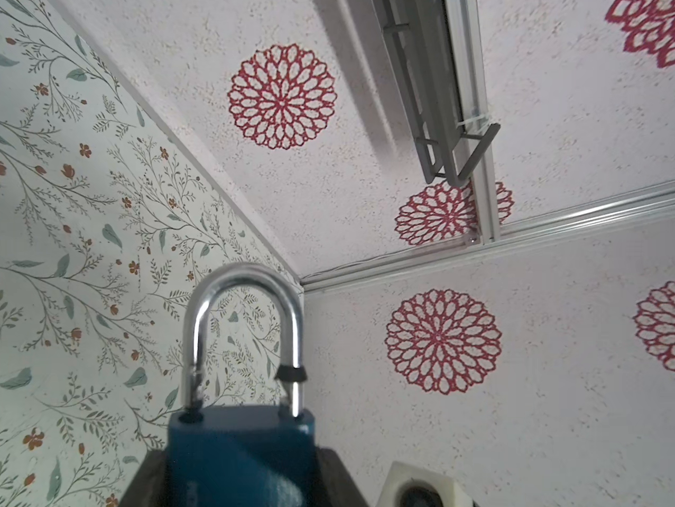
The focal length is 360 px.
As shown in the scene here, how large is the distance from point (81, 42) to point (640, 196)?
917 mm

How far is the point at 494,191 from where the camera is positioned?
2.326 ft

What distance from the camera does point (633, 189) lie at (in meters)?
0.772

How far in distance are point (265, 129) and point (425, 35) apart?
0.299 metres

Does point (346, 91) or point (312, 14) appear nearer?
point (312, 14)

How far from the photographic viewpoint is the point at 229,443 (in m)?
0.080

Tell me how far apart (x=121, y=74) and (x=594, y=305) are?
840mm

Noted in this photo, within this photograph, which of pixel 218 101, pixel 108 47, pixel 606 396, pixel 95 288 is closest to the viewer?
pixel 95 288

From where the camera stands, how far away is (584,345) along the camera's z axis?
2.339ft

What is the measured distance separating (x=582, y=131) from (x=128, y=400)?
0.738 m

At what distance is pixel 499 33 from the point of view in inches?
20.75

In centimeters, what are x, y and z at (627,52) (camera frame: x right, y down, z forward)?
(34.9, -23.5, 57.4)

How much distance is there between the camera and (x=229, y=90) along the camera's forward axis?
0.545 metres

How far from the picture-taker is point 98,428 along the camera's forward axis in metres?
0.302

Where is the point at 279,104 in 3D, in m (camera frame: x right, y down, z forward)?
(-0.098, -0.225, 0.575)

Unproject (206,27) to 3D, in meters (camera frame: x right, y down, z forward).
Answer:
(-0.182, -0.294, 0.471)

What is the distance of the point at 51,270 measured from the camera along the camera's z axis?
0.291 meters

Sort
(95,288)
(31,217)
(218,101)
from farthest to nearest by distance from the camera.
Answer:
1. (218,101)
2. (95,288)
3. (31,217)

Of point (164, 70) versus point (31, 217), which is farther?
point (164, 70)

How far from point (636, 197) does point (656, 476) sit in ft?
1.347

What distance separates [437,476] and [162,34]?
562mm

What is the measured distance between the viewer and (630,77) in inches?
23.71
